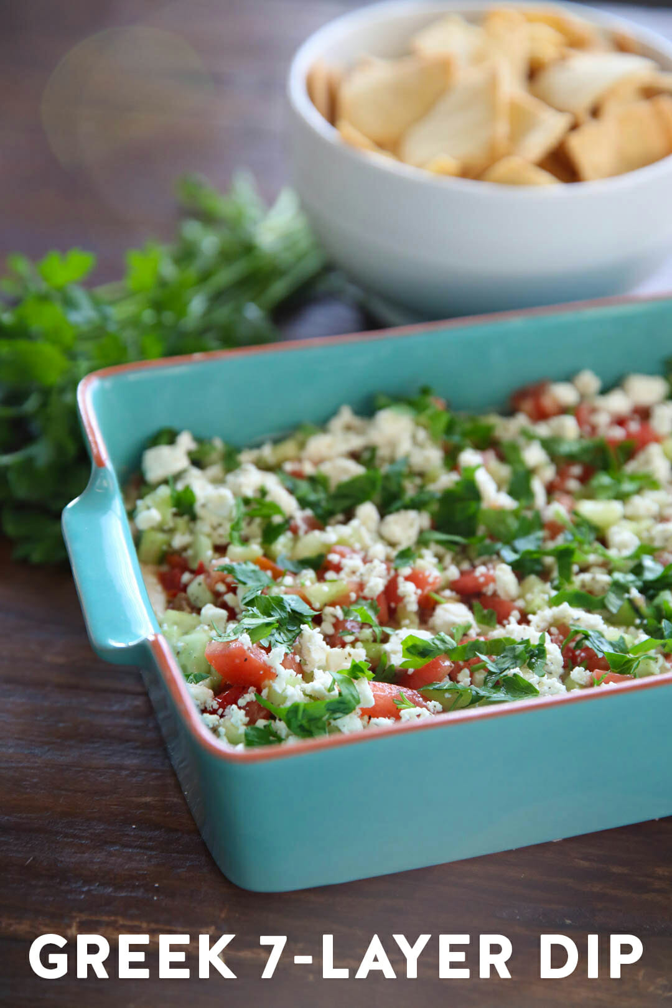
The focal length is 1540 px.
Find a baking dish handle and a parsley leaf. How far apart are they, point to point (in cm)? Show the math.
Baking dish handle: at (107, 570), depth ~ 41.0 cm
Parsley leaf: at (322, 709), depth ~ 39.8 cm
Gap across the image ~ 6.7 cm
Depth gap = 41.0 - 39.8 = 1.2 cm
Total distance = sqrt(gap across the image**2 + depth gap**2) = sqrt(6.7**2 + 1.2**2) = 6.8 cm
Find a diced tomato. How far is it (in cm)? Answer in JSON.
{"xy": [239, 663], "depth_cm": 41.4}
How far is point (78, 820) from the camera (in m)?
0.43
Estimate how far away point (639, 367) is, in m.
0.54
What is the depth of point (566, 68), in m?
0.56
